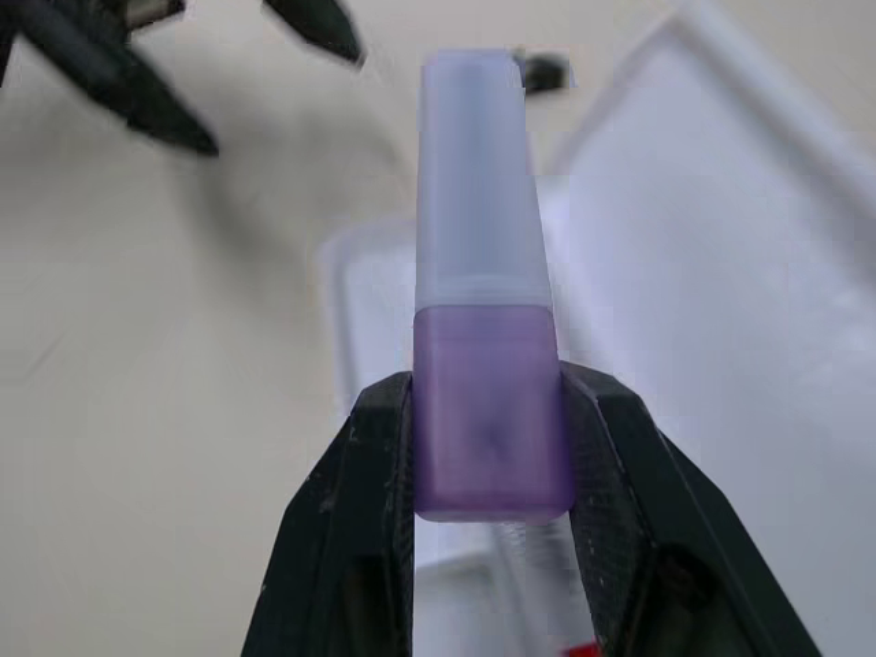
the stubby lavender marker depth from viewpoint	8 centimeters
